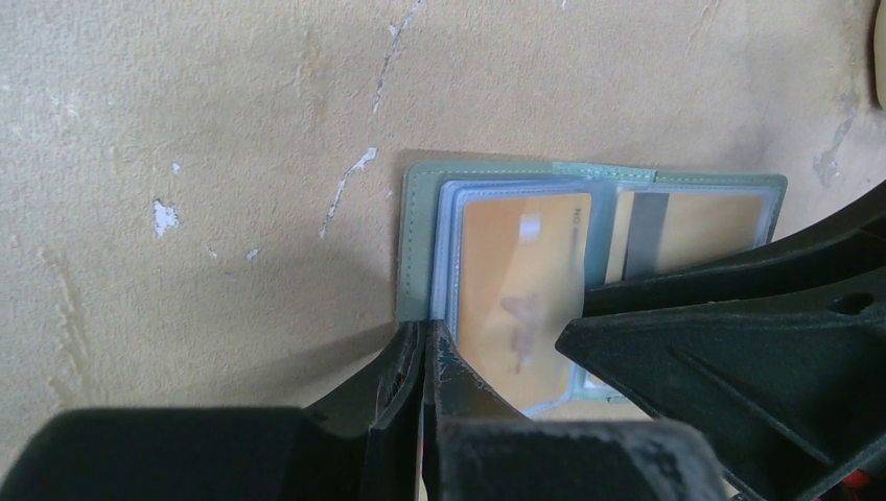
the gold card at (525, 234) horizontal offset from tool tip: 34mm right.
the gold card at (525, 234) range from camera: 159mm.
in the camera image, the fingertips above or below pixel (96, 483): Above.
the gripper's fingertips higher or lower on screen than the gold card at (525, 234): Lower.
